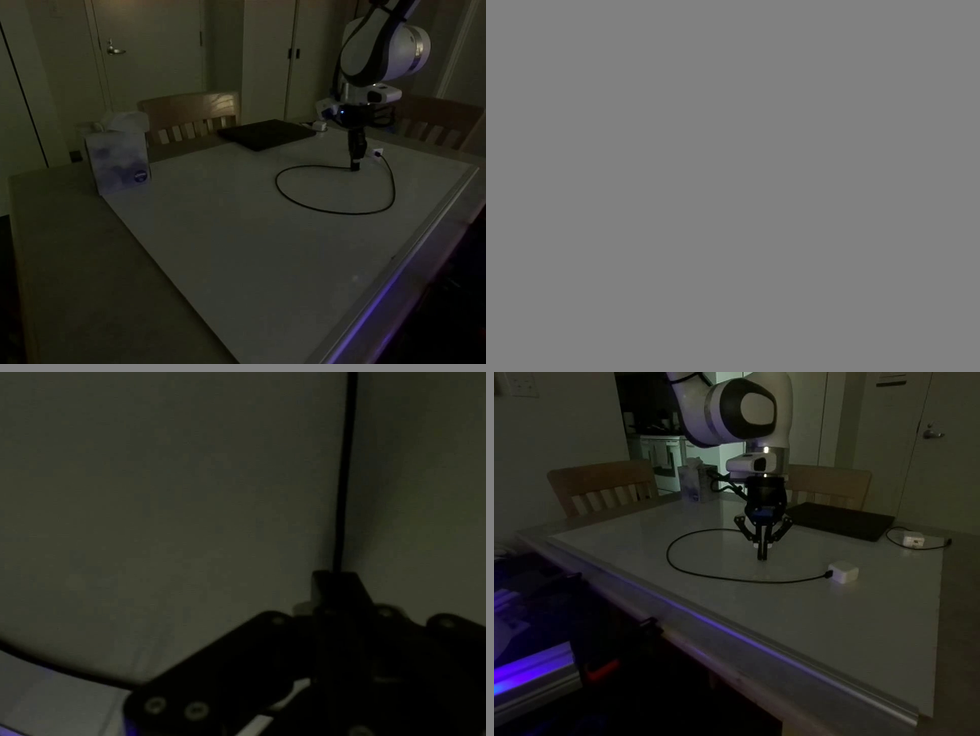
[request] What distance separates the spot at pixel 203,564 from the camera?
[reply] Approx. 0.177m
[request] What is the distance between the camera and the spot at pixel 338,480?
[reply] Approx. 0.153m
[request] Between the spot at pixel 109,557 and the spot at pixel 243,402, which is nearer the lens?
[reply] The spot at pixel 243,402
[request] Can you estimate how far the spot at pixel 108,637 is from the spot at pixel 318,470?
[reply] Approx. 0.138m
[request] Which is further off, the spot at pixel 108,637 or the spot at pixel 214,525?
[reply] The spot at pixel 108,637
